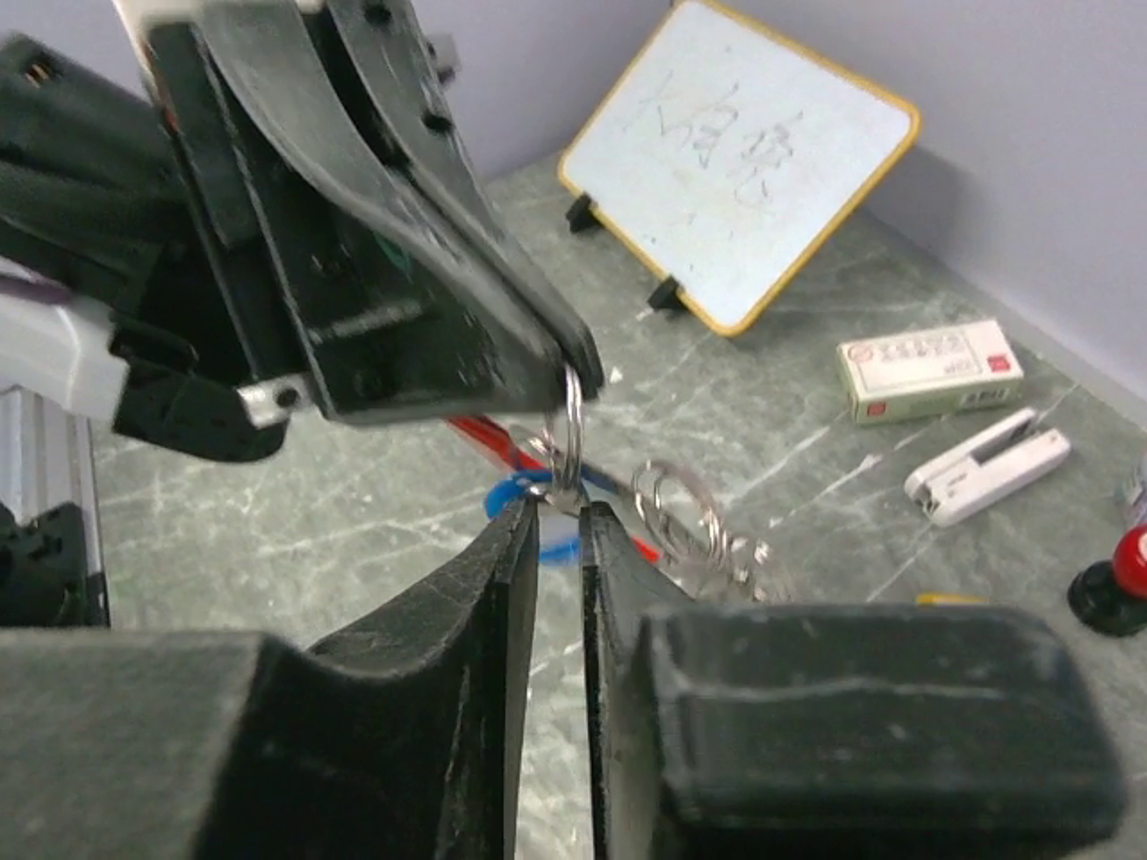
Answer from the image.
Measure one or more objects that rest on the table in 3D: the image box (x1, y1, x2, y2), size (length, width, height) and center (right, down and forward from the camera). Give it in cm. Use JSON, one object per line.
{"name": "white stapler", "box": [905, 408, 1070, 527], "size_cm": [10.3, 4.1, 2.9], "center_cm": [27.1, 3.1, 45.7]}
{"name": "staple box", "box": [837, 319, 1023, 425], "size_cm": [11.4, 5.6, 3.9], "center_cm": [25.3, -3.6, 50.3]}

